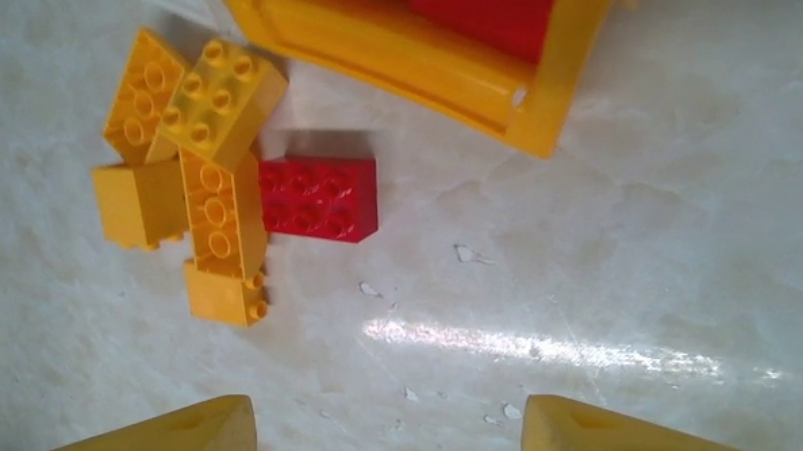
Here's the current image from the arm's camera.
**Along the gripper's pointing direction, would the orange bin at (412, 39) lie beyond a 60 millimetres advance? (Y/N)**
Y

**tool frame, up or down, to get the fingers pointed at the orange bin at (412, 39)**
up

